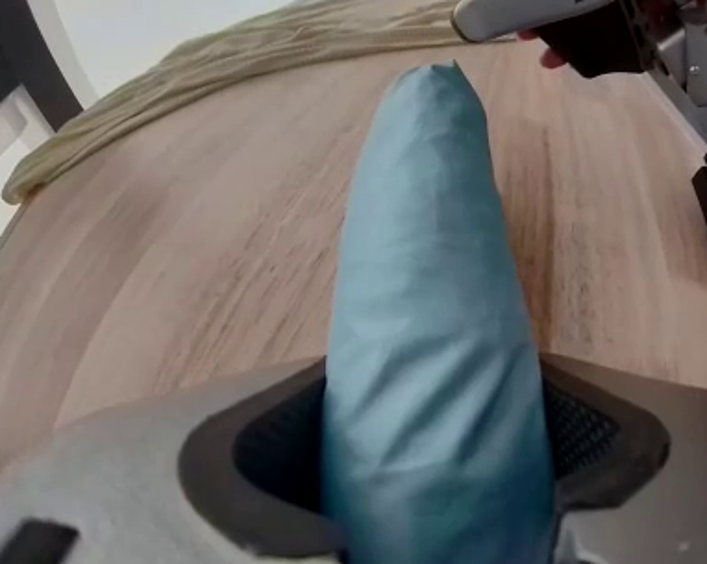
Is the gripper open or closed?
Partly open, around an object
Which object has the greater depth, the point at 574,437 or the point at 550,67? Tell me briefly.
Probably the point at 550,67.
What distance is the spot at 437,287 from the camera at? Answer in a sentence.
The depth is 8.9 cm.
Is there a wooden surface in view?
Yes, a wood-grain surface is in view.
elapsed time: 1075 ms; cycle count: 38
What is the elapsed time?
The elapsed time is 1075 ms.
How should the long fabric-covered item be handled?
Hold it firmly but gently around its middle so the fabric isn't crushed or torn.
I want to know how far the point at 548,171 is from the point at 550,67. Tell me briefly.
Close to 7.0 cm.
